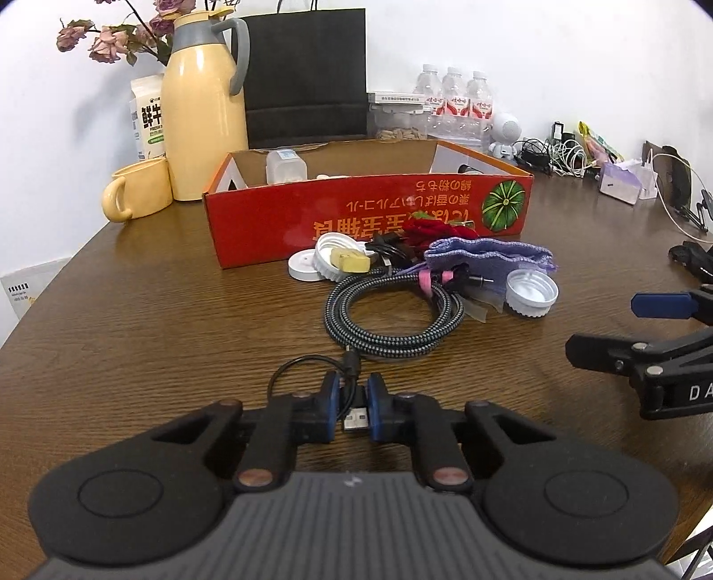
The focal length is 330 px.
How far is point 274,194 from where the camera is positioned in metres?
0.25

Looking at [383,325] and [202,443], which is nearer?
[202,443]

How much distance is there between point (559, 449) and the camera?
0.06 meters

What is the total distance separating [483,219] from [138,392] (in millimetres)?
334

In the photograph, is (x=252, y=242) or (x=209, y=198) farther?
(x=252, y=242)

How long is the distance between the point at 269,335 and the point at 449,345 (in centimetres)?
11.3

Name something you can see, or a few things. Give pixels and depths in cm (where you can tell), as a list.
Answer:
- wooden table (133, 334): 20.6 cm
- braided cable coil (393, 321)
- thin black USB cable (354, 404)

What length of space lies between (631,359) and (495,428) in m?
0.10

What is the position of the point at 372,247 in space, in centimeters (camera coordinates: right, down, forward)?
(1.2, -3.1, 24.5)

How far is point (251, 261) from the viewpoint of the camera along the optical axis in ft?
0.93

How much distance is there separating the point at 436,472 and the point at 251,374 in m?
0.14

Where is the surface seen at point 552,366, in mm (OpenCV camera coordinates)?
(123, 47, 179)

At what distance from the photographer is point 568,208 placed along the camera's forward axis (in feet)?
1.52

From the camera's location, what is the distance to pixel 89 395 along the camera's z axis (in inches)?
6.10

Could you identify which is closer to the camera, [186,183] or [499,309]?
[499,309]

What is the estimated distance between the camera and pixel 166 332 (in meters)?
0.21

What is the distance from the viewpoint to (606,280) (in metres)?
0.27

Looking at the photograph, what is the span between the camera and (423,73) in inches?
24.59
